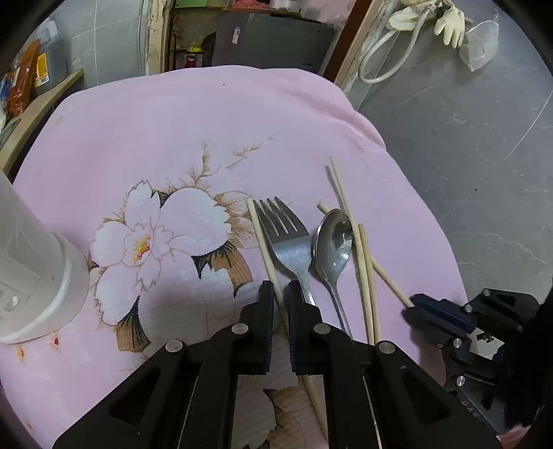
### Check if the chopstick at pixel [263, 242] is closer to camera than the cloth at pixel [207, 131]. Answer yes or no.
Yes

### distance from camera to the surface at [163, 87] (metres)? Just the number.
0.192

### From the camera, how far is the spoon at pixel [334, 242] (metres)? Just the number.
0.125

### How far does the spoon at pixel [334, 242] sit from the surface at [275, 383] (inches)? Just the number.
3.5

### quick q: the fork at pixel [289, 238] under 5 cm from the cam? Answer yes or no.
No

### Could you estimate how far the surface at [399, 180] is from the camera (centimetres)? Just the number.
20.7

